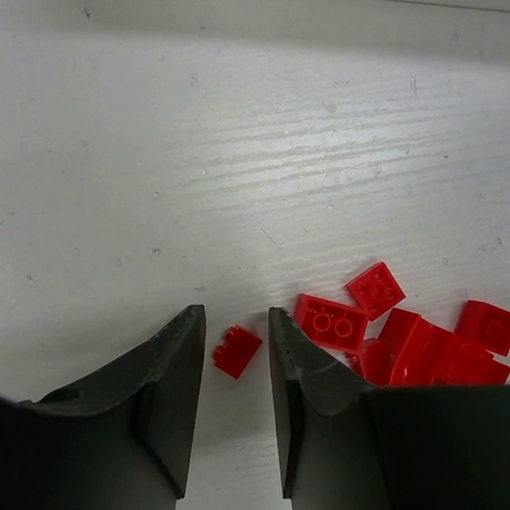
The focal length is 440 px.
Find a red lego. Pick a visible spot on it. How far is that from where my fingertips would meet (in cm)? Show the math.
Where the fingertips would meet: pixel (242, 316), depth ≈ 14.9 cm
Red lego: pixel (241, 345), depth ≈ 15.2 cm
Ahead = object depth − fingertip depth = 15.2 − 14.9 = 0.3 cm
Right of the fingertips ≈ -0.1 cm
Down from the fingertips ≈ 1.1 cm
Distance = √(ahead² + right² + down²) = √(0.3² + (-0.1)² + 1.1²) = 1.1 cm
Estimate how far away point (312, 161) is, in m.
0.16
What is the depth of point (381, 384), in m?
0.15
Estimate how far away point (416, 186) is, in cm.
16.2
